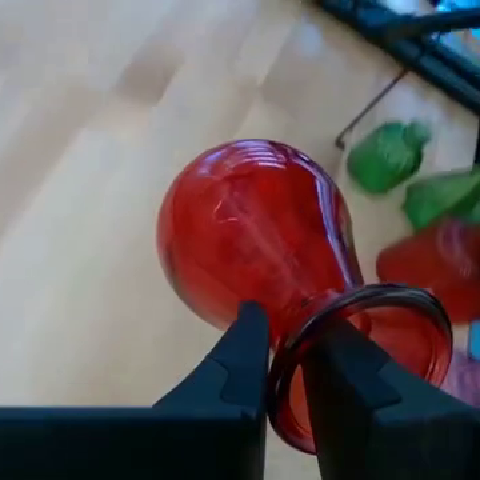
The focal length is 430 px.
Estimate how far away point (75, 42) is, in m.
0.46
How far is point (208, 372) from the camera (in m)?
0.07
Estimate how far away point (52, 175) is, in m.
0.40
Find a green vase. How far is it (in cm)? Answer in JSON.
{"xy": [384, 159], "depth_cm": 44.1}
